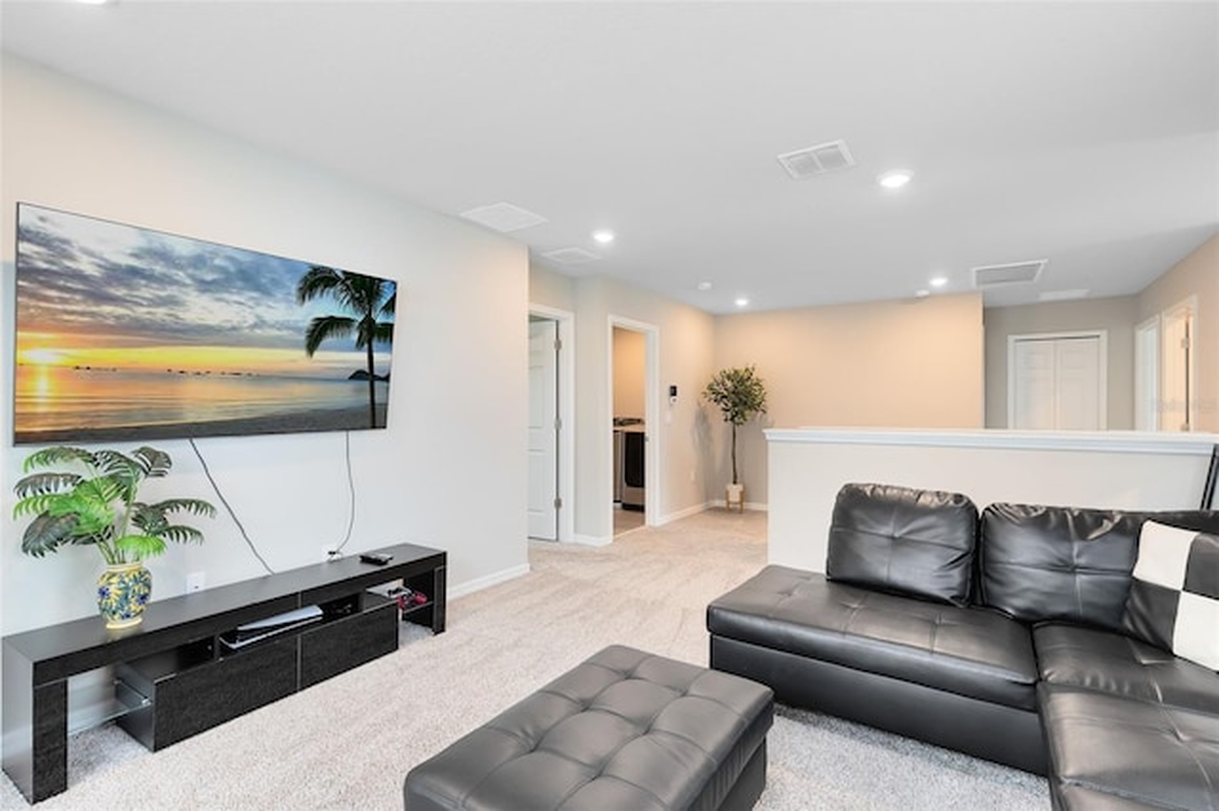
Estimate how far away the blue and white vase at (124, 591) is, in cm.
215.2
